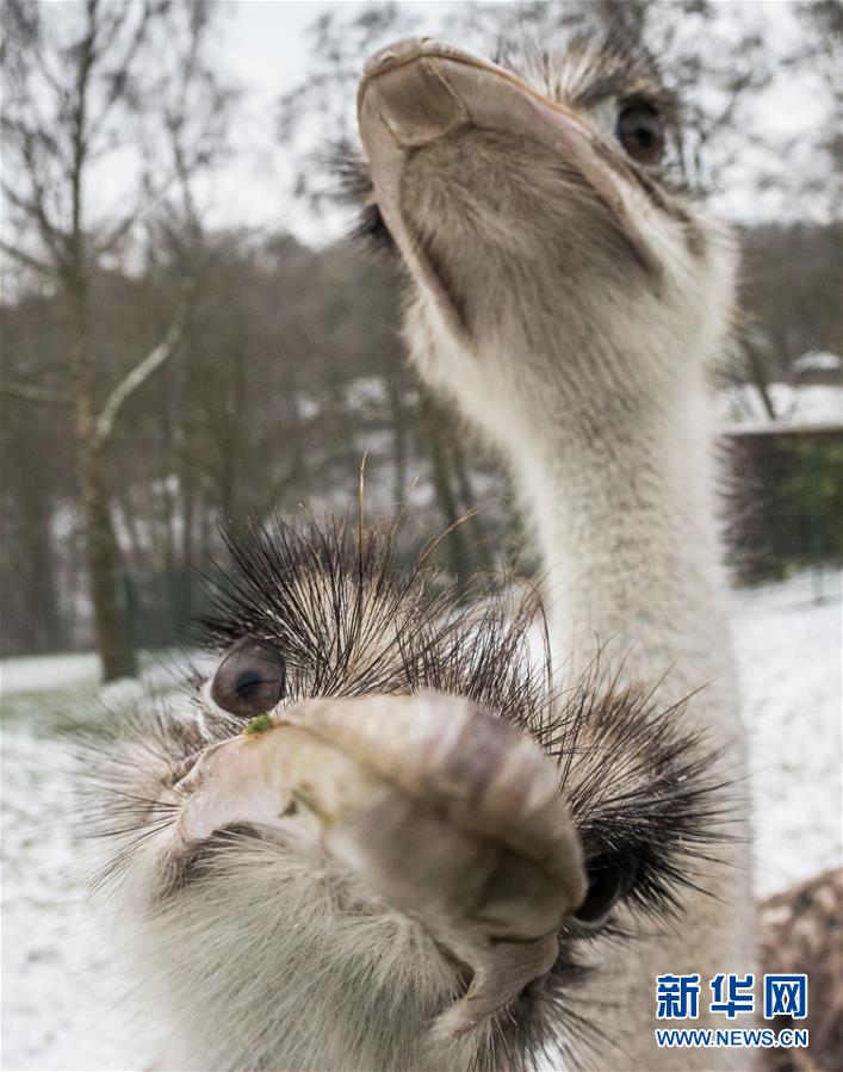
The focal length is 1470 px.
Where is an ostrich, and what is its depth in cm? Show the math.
Location: (580, 382)
Opposite edges: (494, 67), (723, 1061)
Span in the image = √((723 − 494)² + (1061 − 67)²) = 1020 px
Physical span ≈ 42.0 cm
Distance = focal length × physical span ÷ span in the image = 1470 × 42.0 ÷ 1020 = 60.5 cm
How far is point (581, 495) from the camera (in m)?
0.612
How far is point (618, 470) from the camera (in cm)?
60.6
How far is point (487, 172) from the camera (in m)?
0.560
